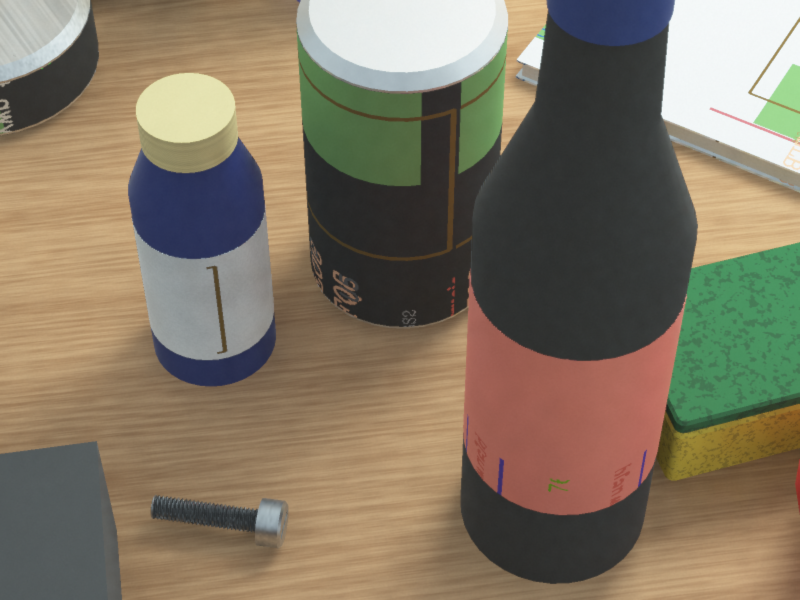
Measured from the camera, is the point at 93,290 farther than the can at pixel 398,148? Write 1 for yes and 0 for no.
1
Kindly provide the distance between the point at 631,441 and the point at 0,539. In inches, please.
Approx. 7.3 in
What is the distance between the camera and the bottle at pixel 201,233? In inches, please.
Approx. 22.1 in
